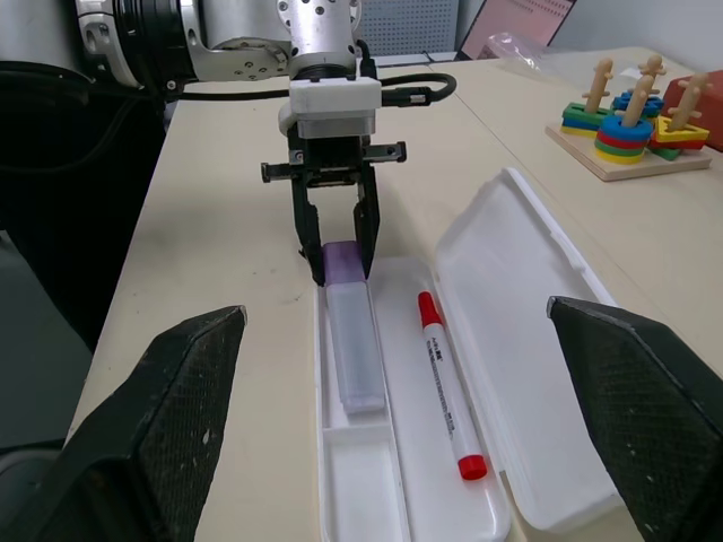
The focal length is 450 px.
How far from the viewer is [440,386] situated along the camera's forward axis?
26.5cm

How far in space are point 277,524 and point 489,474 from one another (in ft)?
0.36

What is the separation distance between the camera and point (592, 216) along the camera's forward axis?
408 mm

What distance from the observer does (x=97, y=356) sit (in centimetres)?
29.5

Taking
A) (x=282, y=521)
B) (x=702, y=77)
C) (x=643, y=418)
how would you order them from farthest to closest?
(x=702, y=77) → (x=282, y=521) → (x=643, y=418)

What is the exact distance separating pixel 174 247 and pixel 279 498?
0.761ft

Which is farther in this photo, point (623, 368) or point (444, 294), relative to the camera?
point (444, 294)

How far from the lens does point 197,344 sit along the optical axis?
76 mm

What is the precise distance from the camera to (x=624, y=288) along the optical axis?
336 mm

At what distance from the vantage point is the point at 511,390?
243 mm

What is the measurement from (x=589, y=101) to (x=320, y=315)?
0.41m

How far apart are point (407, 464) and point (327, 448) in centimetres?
4.3

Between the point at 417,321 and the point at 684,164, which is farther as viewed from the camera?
the point at 684,164

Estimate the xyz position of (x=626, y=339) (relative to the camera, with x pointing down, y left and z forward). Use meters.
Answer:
(0.011, -0.045, 0.074)

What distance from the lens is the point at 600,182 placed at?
1.492 ft

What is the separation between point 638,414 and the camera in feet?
0.23

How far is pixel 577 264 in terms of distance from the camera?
0.666 feet

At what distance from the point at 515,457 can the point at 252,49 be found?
0.28m

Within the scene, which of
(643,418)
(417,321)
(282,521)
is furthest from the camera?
(417,321)

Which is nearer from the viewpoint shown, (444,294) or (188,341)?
(188,341)

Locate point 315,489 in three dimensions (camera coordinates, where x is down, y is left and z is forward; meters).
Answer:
(0.111, 0.020, 0.225)

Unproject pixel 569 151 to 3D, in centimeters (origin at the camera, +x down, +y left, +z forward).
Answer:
(-13.5, -24.2, 50.1)
